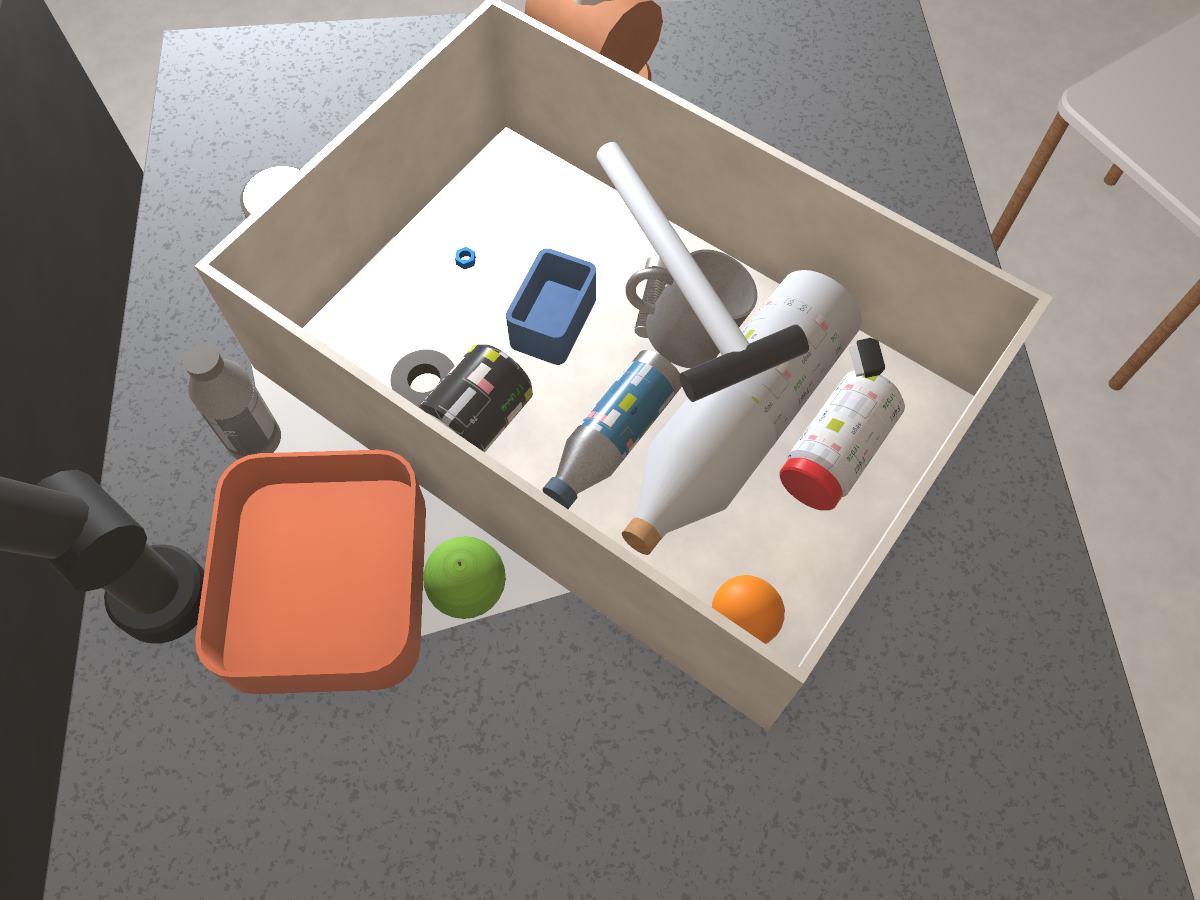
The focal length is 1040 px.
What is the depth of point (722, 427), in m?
0.893
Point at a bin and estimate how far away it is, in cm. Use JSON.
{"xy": [314, 573], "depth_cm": 93.5}
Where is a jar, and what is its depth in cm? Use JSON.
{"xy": [841, 440], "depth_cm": 92.3}
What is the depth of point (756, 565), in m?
0.939
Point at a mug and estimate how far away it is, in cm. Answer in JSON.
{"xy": [679, 318], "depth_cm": 96.1}
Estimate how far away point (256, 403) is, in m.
0.927
